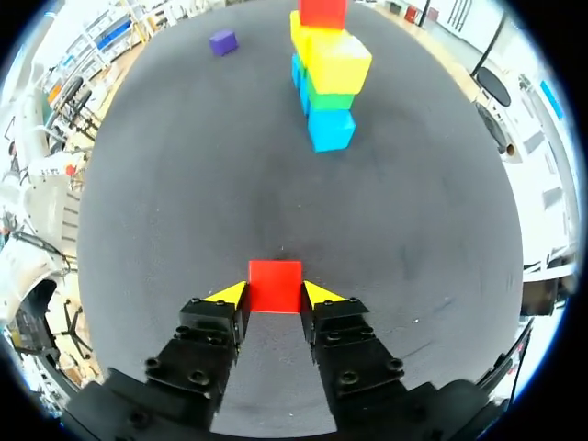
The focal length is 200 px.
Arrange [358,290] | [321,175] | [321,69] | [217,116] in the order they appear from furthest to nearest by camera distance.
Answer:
[217,116]
[321,175]
[358,290]
[321,69]

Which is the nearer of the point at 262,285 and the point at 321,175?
the point at 262,285

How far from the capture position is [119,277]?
0.468 feet

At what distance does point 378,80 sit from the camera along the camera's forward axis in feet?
0.588

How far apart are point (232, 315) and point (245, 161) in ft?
0.417

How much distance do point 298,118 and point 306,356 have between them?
8.17 inches

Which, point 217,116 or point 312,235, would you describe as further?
point 217,116

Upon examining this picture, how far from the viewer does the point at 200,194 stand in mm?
156

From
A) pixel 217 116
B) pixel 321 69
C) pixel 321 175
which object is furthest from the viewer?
pixel 217 116

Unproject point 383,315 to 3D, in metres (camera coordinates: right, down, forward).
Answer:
(0.082, 0.082, 0.124)

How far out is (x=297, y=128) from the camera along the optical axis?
0.542 feet

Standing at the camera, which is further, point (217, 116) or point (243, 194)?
point (217, 116)

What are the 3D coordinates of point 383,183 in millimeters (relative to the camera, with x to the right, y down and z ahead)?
(88, -26, 149)

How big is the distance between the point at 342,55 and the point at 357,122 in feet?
0.324

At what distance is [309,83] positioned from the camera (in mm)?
123

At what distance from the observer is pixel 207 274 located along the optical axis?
14.1 centimetres

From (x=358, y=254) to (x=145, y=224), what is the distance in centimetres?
19.1

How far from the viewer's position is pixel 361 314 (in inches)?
2.53

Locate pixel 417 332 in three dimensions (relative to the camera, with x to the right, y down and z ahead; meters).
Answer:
(0.121, 0.105, 0.116)

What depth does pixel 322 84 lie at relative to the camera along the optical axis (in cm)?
9.6

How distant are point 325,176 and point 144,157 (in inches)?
7.61

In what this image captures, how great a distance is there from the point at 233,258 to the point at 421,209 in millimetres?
166

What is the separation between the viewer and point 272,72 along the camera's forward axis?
188 millimetres
